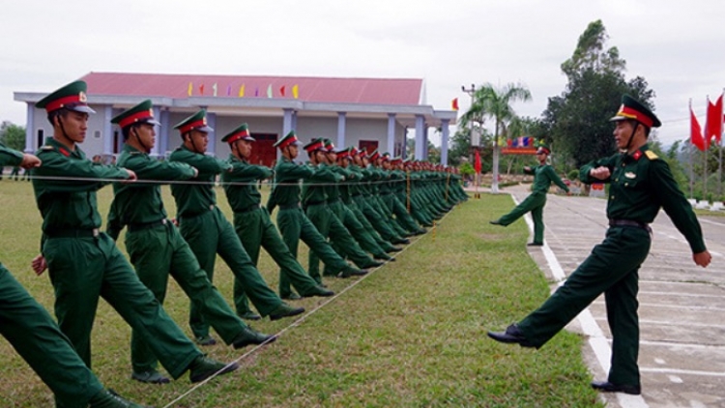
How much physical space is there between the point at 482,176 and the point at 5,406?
63606mm

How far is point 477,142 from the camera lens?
39781 mm

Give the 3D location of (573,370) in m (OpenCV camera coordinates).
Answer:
(1.54, 1.22, 5.23)

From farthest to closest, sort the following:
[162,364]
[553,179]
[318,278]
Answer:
1. [553,179]
2. [318,278]
3. [162,364]

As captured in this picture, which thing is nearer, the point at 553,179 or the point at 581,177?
the point at 581,177

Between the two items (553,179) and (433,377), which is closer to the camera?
(433,377)

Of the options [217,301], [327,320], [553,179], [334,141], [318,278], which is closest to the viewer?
[217,301]

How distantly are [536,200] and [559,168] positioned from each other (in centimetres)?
4896

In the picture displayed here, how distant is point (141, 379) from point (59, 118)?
1.95m

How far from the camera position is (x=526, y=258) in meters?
11.6

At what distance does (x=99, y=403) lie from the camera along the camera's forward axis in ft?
12.1

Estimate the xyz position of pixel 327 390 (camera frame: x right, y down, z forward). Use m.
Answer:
(-0.24, 1.25, 4.82)

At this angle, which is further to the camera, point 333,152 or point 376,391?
point 333,152

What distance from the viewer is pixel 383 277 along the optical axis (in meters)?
9.46

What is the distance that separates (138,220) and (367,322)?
8.50 feet

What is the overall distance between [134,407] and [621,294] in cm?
324

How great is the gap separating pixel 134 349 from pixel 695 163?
55181mm

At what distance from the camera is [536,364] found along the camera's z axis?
541cm

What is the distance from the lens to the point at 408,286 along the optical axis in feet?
28.9

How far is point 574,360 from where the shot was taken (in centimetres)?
552

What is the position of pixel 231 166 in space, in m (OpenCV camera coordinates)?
(-1.16, -0.33, 6.38)

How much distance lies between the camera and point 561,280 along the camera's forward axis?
30.8 ft

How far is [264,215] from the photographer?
7.16m
